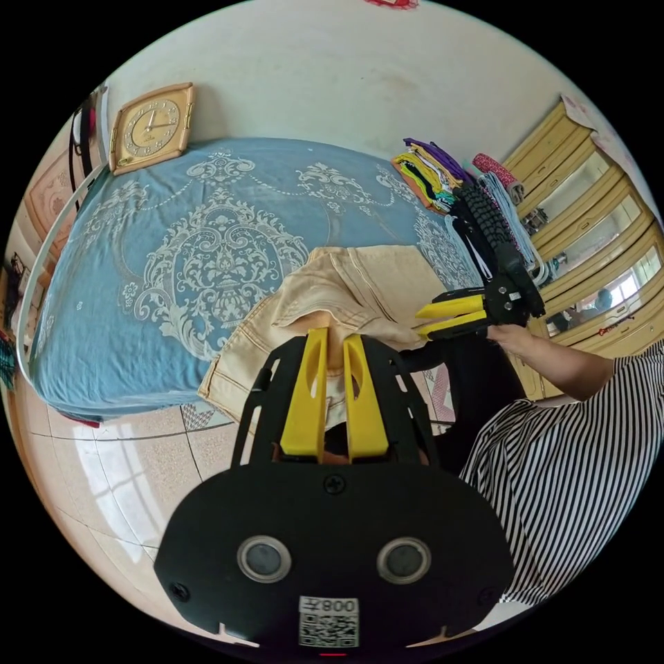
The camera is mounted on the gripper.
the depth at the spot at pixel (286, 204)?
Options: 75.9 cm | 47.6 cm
47.6 cm
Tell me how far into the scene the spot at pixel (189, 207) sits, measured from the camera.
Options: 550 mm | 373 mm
373 mm
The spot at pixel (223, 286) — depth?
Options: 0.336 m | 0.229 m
0.336 m
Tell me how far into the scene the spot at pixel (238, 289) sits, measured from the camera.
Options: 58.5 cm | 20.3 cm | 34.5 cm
34.5 cm
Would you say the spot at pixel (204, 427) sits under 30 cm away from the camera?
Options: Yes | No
No
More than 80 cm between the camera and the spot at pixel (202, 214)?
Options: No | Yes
No
